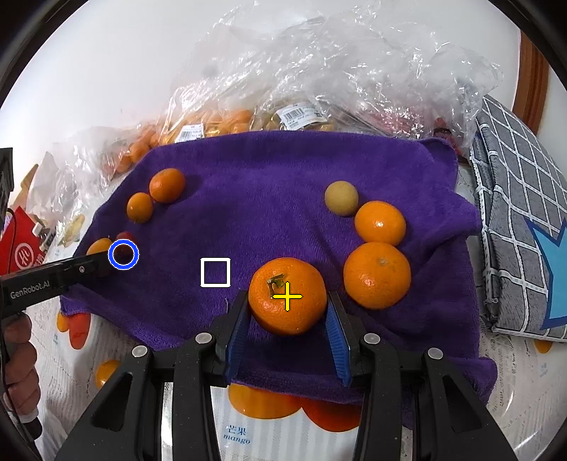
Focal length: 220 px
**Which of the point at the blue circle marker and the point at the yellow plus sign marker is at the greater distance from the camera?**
the point at the blue circle marker

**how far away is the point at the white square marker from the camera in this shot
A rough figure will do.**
6 inches

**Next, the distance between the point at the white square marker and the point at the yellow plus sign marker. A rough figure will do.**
3 inches

